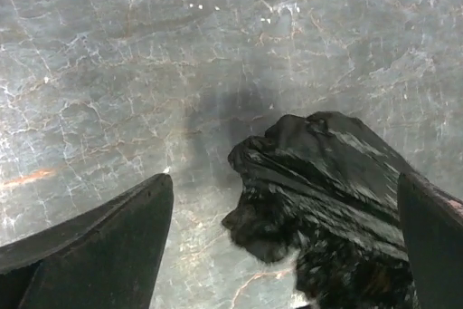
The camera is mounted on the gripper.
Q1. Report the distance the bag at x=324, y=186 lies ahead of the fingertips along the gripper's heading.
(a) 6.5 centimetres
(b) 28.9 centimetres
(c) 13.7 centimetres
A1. a

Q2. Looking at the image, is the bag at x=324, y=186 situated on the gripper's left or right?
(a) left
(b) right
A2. b

